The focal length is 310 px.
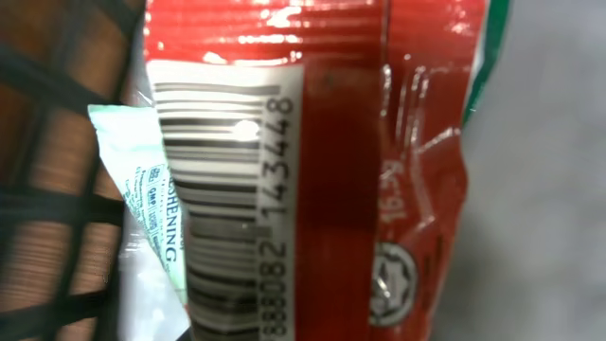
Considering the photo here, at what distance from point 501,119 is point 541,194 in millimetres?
34

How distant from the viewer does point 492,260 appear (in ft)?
0.399

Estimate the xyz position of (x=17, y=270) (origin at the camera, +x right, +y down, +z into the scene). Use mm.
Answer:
(-85, 30, 91)

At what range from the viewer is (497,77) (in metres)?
0.132

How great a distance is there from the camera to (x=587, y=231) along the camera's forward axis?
0.397 feet

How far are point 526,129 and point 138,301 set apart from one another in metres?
0.170

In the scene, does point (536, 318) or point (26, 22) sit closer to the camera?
point (26, 22)

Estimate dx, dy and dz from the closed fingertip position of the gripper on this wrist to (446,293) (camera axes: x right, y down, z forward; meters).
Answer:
(0.057, 0.015, 0.025)

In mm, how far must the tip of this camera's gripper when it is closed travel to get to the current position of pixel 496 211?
86

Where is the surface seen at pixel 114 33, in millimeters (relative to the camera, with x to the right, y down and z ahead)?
(-70, -51, 113)

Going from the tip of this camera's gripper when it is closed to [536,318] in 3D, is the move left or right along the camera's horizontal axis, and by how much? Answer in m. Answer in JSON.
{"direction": "right", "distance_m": 0.091}

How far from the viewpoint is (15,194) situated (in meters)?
0.088

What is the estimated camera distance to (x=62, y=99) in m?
0.099

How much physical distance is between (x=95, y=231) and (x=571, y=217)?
18.6cm

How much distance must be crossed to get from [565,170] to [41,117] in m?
0.192

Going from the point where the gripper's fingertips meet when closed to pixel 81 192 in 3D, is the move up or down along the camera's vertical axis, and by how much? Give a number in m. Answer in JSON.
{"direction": "up", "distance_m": 0.026}

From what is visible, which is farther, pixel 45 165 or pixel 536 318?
pixel 536 318

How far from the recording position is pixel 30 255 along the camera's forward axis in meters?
0.094

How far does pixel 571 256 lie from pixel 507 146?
1.93 inches

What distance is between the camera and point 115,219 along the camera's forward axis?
120mm

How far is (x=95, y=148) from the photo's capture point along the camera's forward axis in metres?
0.112

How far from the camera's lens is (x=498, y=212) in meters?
0.124

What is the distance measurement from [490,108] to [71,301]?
0.589ft

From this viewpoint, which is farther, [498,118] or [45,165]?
[498,118]

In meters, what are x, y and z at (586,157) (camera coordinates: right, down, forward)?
(0.117, -0.006, 0.125)
